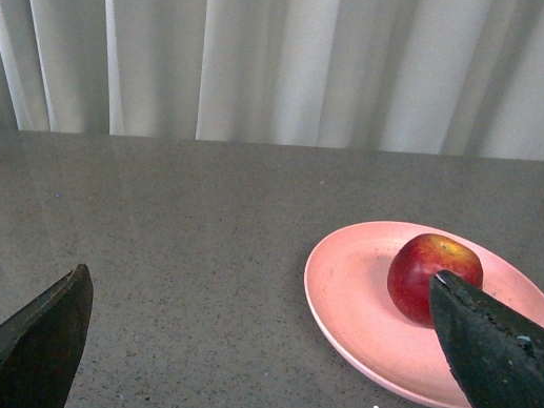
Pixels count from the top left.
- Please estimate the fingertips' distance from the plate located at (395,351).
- Around 32.2 cm to the plate located at (395,351).
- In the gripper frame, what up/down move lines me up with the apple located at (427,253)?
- It's 15.9 cm down.
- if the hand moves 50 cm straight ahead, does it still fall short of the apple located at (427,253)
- no
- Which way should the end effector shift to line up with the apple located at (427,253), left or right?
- Looks like right.
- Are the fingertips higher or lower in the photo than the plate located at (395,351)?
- The fingertips are higher in the photo.
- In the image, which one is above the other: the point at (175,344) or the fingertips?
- In the image, the fingertips are above the point at (175,344).
